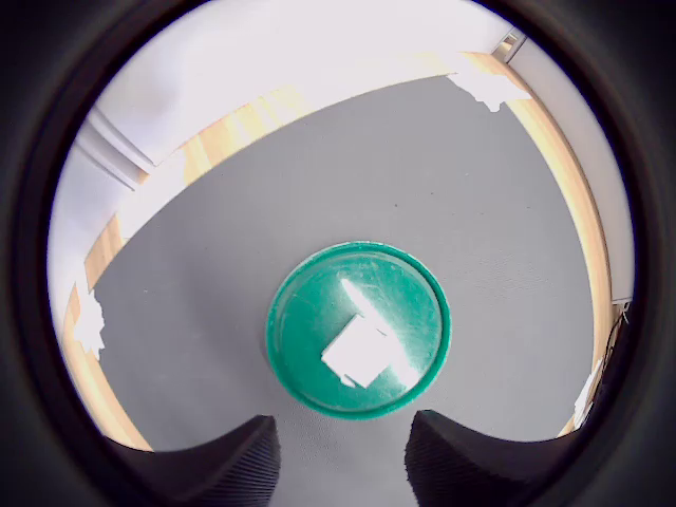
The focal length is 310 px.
**Question:** Give the pixel coordinates of a green lid. It may not be in the frame, in which case answer "not visible".
**Answer:** column 307, row 318

**Question:** What's the range from the camera to the surface at column 393, row 310? Give it in cm. Number only.
**Answer:** 13.6

